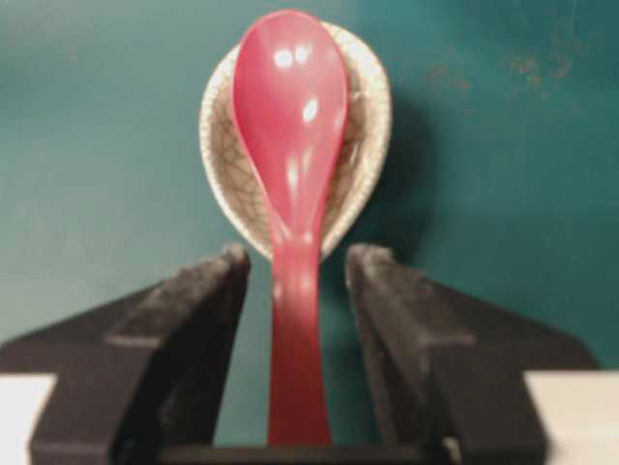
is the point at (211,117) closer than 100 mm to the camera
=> no
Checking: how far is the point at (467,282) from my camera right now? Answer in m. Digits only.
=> 0.204
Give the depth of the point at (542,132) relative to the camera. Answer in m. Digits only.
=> 0.224
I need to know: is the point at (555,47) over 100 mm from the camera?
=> yes
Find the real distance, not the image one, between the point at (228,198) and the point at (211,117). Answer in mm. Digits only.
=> 31
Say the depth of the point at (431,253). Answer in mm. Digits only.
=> 211
